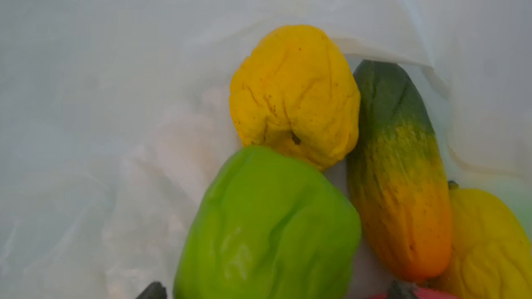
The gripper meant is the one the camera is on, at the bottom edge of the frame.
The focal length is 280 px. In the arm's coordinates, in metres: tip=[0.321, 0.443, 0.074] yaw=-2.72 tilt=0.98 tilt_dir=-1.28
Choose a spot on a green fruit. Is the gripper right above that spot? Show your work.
Green fruit: at (265, 252)
Going straight down, the gripper lands at: (271, 295)
Offset right in the image ≈ -0.004 m
Offset up in the image ≈ 0.011 m
Image right, in the arm's axes = (cos(yaw), sin(yaw)) = (cos(-2.72), sin(-2.72)) = (-0.912, -0.409)
Image up, in the arm's axes = (-sin(yaw), cos(yaw)) = (0.409, -0.912)
Move = offset right · image right + offset up · image up = -0.004 · (-0.912, -0.409) + 0.011 · (0.409, -0.912) = (0.008, -0.008) m
Target = tip + move = (0.321, 0.443) + (0.008, -0.008) = (0.329, 0.435) m
Length of the move = √(0.008² + (-0.008)²) = 0.011 m
Lined up (within 0.02 m)? 0.011 < 0.02, so yes
